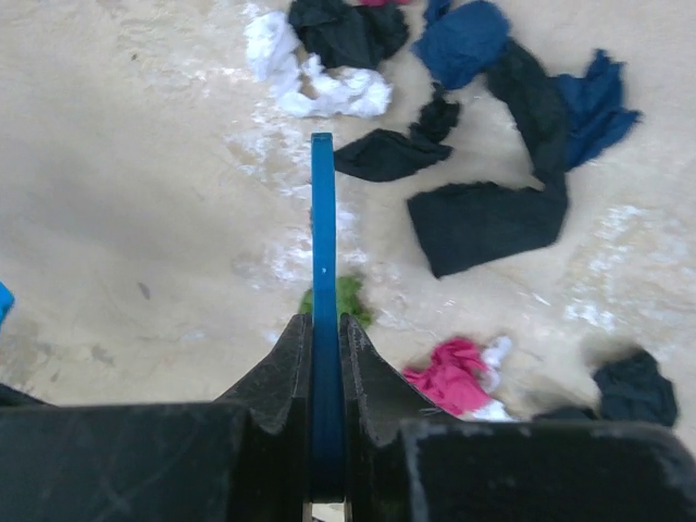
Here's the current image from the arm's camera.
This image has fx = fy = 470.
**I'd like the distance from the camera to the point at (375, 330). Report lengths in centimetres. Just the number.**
31.7

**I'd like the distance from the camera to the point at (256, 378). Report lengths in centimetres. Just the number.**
9.4

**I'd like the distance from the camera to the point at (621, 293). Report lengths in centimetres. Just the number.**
27.7

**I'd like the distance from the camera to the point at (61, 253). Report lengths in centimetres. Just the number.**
36.3

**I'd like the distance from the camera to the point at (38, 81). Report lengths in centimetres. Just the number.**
33.0

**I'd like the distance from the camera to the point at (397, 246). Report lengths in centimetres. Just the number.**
30.0

